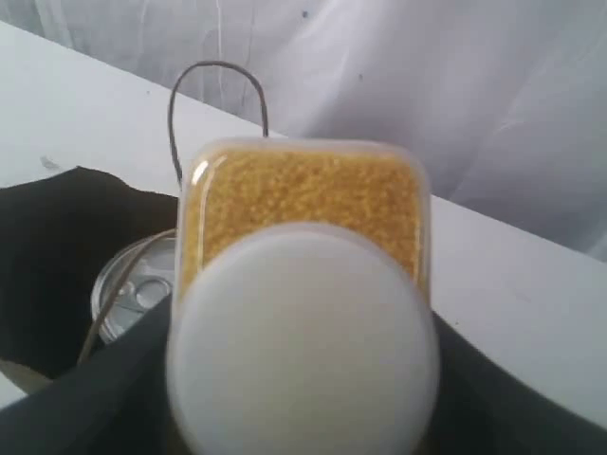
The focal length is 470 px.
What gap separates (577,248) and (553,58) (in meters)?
0.367

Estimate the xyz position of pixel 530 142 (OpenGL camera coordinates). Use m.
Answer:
(0.330, 0.092, -0.682)

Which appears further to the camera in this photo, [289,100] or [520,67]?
[289,100]

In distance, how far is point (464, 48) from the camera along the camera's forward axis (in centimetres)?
61.5

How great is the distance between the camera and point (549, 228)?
78.5 centimetres

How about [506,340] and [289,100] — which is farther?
[289,100]

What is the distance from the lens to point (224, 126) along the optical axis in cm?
74.6

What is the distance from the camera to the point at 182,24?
765 mm

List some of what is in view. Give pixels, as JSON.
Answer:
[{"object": "white cap", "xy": [303, 323]}]

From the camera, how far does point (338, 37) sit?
26.55 inches

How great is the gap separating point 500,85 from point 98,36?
0.686 m

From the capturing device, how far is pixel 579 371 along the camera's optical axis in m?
0.558

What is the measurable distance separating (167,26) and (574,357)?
2.496 feet

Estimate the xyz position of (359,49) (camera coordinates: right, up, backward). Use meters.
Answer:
(0.083, 0.225, -0.673)

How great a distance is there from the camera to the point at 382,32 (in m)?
0.641

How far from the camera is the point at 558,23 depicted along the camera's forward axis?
0.551m

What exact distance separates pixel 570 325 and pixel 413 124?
13.81 inches
